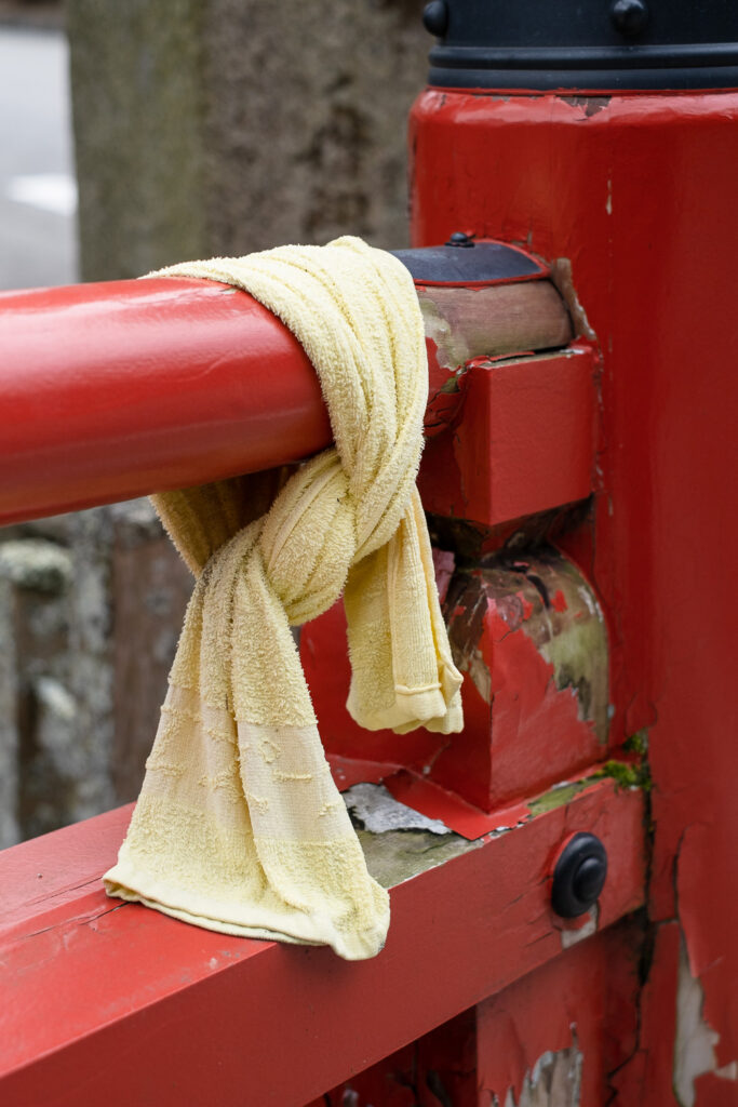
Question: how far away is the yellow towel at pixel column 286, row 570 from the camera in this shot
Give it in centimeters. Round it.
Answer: 115 centimeters

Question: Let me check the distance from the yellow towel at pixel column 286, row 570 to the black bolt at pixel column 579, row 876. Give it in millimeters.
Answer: 307 millimeters

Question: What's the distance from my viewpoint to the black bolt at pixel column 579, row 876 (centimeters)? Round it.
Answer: 131 centimeters

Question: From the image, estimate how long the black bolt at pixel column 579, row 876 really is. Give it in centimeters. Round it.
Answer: 5 centimeters

